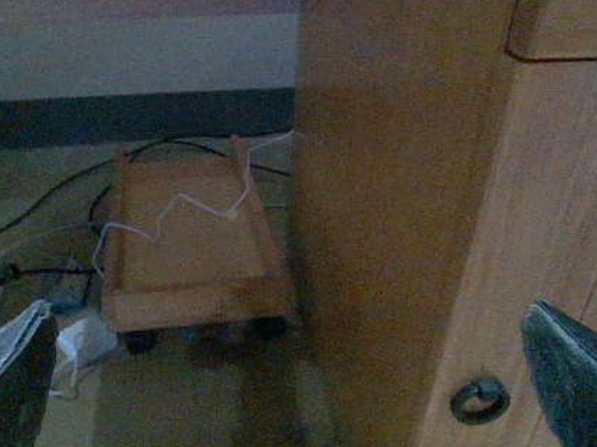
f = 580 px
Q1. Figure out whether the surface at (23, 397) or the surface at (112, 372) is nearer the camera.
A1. surface at (23, 397)

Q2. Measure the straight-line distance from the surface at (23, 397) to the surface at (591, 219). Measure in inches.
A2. 12.3

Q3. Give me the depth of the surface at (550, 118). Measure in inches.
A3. 11.0

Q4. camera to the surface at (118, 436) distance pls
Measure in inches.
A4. 26.2

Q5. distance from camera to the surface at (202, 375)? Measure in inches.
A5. 29.1

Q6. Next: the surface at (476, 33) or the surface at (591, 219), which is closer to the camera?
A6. surface at (476, 33)

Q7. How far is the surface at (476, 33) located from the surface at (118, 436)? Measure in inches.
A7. 23.4

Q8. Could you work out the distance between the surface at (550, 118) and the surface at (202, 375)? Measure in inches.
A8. 22.7

